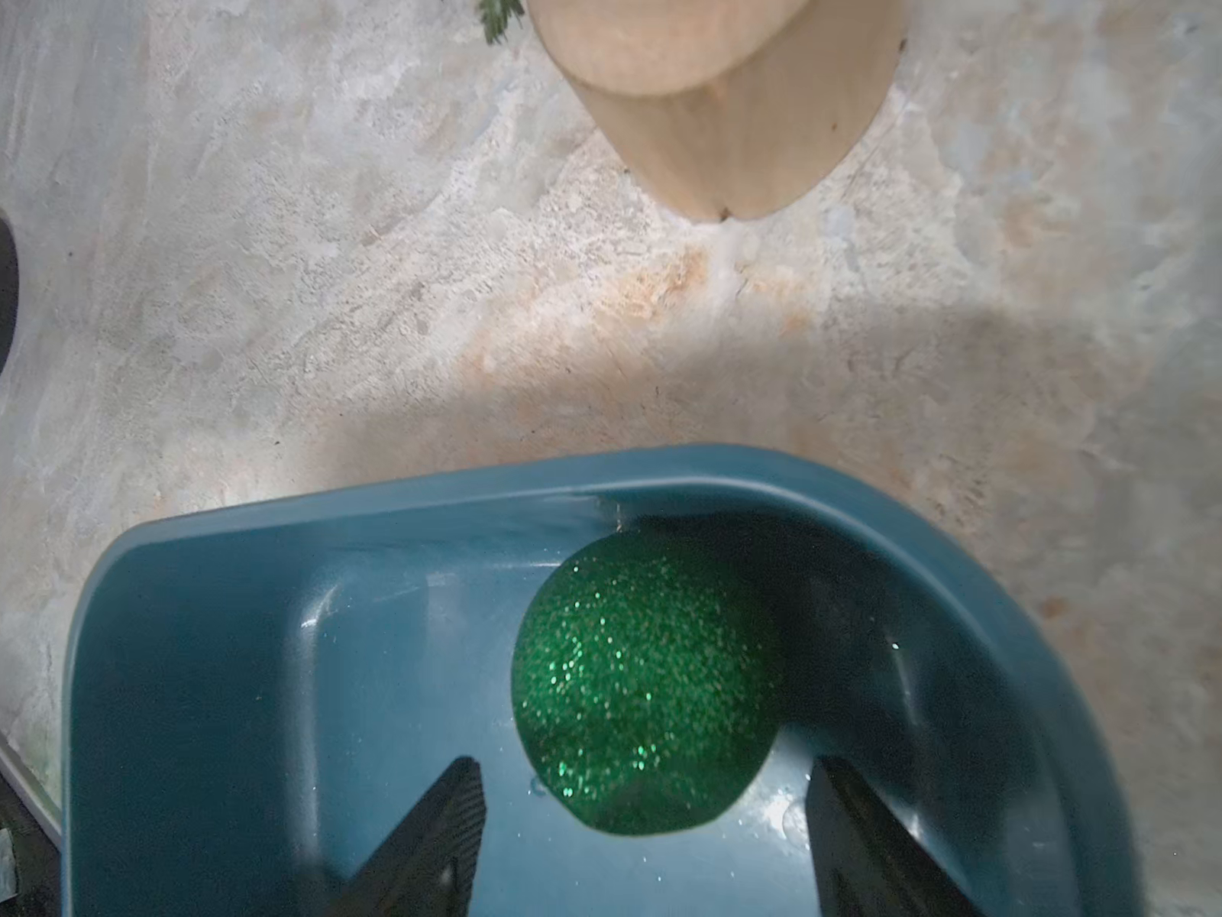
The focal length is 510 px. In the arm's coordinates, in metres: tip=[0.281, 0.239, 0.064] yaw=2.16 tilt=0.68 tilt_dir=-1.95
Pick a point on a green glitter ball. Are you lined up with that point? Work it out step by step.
Green glitter ball: pixel (639, 683)
Spot straight below the gripper: (650, 775)
Gap right in the picture ≈ -0.002 m
Gap up in the picture ≈ 0.016 m
Picture right, in the arm's axes = (cos(yaw), sin(yaw)) = (cos(2.16), sin(2.16)) = (-0.556, 0.831)
Picture up, in the arm's axes = (-sin(yaw), cos(yaw)) = (-0.831, -0.556)
Move = gap right × picture right + gap up × picture up = -0.002 × (-0.556, 0.831) + 0.016 × (-0.831, -0.556) = (-0.012, -0.011) m
New position = tip + move = (0.281, 0.239) + (-0.012, -0.011) = (0.269, 0.228) m
Distance to move = √((-0.012)² + (-0.011)²) = 0.016 m
Lined up (within 0.02 m)? 0.016 < 0.02, so yes
